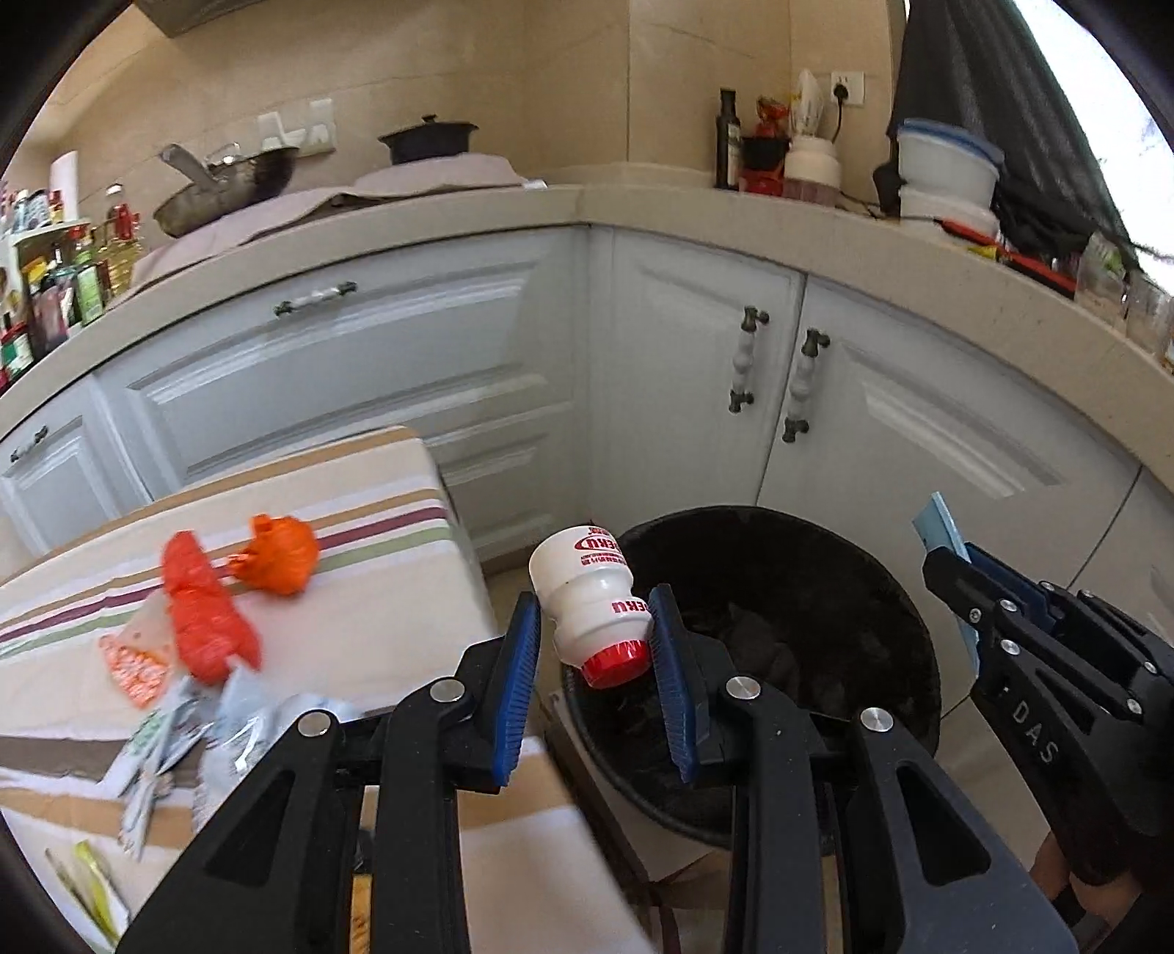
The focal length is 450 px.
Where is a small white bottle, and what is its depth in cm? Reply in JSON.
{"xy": [580, 574], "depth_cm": 10.8}
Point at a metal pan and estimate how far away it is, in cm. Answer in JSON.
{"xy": [266, 180], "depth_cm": 47.3}
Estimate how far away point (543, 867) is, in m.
0.114
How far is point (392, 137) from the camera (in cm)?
58.5
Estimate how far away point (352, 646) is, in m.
0.182
